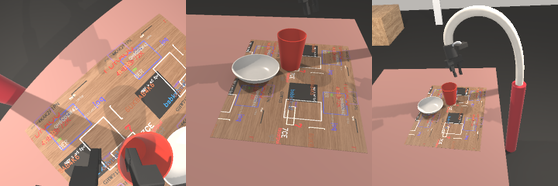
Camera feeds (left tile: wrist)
The real-world distance between the surface at x=59, y=127 and the cup at pixel x=147, y=152 is approximately 20.3 centimetres.
The distance from the camera to the surface at x=59, y=127 comes out to 34.0 centimetres.
Measured from the camera, the cup at pixel x=147, y=152 is 30.2 centimetres away.
The camera is separated from the surface at x=69, y=102 by 35.1 centimetres.
The direct distance between the surface at x=72, y=52 and the surface at x=177, y=172 works out to 39.2 centimetres.
In the real scene, the surface at x=1, y=141 and the surface at x=182, y=23 are separated by 61.6 centimetres, point to point.
